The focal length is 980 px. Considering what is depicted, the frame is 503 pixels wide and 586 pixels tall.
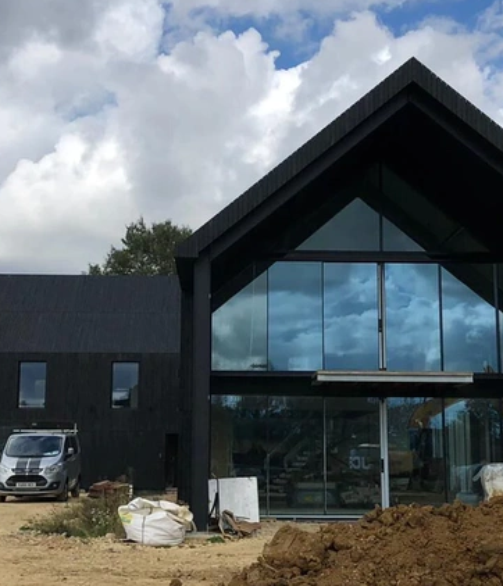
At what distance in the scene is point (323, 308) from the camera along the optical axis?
60.6ft

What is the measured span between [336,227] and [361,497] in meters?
5.13

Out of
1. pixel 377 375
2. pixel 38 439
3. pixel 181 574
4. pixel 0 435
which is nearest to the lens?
pixel 181 574

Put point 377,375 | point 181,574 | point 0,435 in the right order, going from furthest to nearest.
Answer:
1. point 0,435
2. point 377,375
3. point 181,574

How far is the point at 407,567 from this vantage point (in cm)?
1059

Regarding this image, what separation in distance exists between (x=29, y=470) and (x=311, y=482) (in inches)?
347

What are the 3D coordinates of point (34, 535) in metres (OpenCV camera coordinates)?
(-3.61, 4.02, 16.28)

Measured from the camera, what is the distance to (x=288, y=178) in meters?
16.5

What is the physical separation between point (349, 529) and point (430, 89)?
27.2ft

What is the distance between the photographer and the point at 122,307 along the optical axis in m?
33.9

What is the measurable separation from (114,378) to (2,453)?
20.8 feet

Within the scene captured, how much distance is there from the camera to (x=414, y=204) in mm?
19087

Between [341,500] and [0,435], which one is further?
[0,435]

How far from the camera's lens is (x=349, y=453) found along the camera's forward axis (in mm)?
18116

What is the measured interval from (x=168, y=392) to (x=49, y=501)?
7650 mm

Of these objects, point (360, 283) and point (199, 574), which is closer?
point (199, 574)

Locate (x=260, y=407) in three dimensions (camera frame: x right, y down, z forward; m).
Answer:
(0.17, 2.13, 18.19)

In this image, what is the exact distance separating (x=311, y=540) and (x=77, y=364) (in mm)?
21608

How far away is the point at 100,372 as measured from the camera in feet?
104

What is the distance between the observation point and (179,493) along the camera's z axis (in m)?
19.8

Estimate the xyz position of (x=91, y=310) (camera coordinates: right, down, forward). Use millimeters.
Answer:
(-5483, 596, 33561)

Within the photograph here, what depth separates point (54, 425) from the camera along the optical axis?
31.5m

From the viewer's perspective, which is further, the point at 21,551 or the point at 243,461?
the point at 243,461
